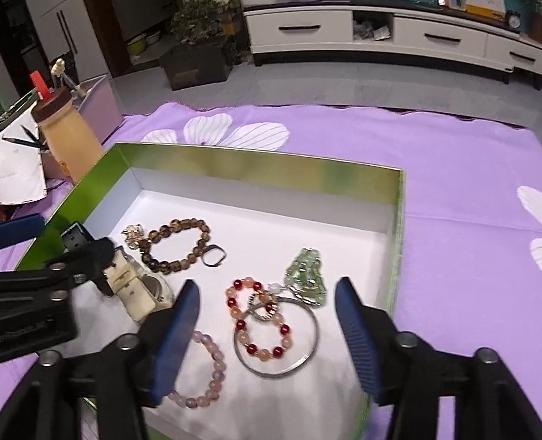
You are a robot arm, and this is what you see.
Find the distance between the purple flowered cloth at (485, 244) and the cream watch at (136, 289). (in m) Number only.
0.287
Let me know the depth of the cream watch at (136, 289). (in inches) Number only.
6.8
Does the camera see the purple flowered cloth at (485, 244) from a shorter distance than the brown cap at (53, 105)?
Yes
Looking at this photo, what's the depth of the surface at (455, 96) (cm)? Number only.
120.3
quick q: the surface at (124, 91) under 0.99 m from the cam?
No
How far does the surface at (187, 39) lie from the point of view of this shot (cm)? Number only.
156.6
